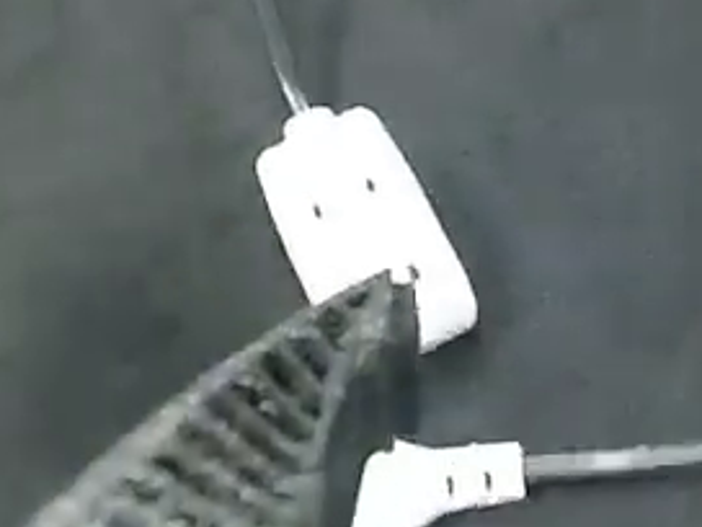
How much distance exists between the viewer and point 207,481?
101 millimetres

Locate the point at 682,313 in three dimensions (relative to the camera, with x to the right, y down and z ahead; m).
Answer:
(0.067, 0.011, 0.235)

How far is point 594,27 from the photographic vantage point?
26.3 cm

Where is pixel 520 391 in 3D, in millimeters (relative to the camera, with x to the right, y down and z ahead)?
(34, 26, 237)

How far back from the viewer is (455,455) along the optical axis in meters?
0.233

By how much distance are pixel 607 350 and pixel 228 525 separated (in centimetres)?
15.1

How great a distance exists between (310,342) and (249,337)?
13.8 cm

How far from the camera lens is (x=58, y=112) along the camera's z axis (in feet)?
0.942

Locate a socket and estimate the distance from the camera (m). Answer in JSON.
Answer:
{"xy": [365, 220], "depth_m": 0.237}

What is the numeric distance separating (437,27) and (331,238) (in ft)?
0.217

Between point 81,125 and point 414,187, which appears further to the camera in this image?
point 81,125

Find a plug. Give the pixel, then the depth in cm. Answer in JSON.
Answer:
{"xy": [432, 497], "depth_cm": 23.1}

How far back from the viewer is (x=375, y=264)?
0.764 ft

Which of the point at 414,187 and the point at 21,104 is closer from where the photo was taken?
the point at 414,187

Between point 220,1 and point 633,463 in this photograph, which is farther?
point 220,1

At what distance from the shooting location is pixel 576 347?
0.237m

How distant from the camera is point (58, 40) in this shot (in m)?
0.295

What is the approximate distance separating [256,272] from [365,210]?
34 millimetres

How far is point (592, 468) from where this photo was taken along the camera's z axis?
0.228m
